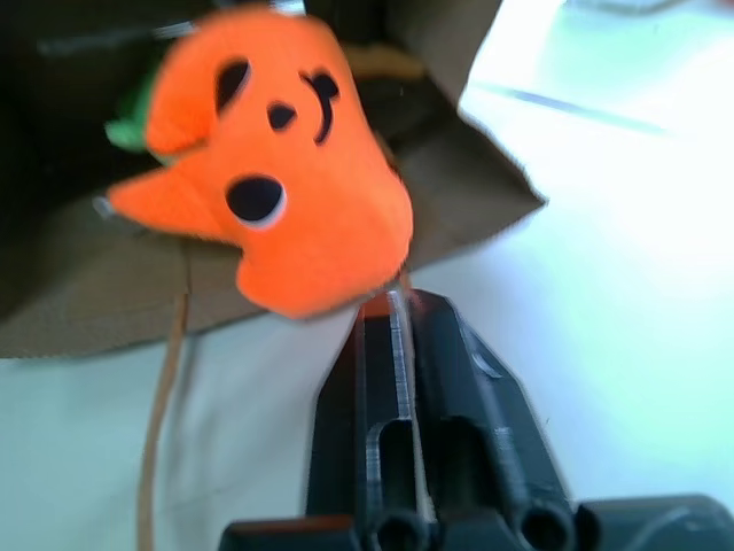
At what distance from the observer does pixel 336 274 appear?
16.0 centimetres

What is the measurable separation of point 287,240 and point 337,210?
0.78 inches

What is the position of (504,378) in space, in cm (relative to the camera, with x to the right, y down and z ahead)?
(2.2, 1.6, 7.0)

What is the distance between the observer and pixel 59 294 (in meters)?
0.166

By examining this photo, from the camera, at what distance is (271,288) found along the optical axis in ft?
0.528

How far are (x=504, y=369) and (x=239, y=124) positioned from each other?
0.383ft

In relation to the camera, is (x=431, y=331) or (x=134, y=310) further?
(x=134, y=310)

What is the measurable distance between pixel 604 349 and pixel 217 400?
0.140m

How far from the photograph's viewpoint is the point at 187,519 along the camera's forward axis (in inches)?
5.23

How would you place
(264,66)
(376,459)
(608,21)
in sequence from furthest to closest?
(608,21)
(264,66)
(376,459)

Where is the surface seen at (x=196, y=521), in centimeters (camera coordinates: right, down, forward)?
(-4.7, 7.3, 13.2)

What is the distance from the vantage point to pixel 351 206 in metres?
0.154

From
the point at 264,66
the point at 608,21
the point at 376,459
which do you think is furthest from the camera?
the point at 608,21

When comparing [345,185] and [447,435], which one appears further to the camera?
[345,185]

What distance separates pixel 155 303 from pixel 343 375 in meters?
0.114

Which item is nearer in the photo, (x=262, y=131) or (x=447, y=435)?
(x=447, y=435)

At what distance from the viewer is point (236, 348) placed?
0.172 m

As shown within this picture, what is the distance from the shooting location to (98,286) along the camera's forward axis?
166mm

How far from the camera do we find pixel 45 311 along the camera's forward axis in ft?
0.533

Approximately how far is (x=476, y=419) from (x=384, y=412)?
13 mm

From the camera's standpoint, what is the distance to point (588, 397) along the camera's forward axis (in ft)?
0.508

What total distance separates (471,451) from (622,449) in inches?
4.39

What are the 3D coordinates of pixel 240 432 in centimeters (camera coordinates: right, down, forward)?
(-3.9, 5.3, 15.2)
